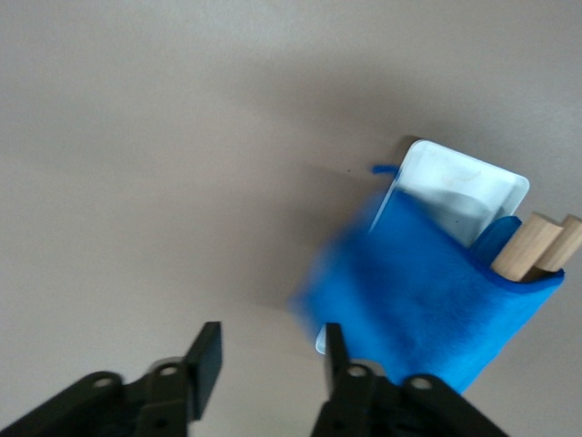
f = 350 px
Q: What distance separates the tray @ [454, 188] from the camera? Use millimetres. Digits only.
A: 303
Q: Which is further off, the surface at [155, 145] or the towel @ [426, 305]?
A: surface at [155, 145]
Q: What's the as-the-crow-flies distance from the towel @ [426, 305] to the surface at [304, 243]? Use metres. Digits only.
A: 0.141
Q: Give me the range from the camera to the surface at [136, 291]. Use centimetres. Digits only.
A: 37.0
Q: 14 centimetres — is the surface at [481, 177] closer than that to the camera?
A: no
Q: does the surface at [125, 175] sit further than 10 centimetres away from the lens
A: yes
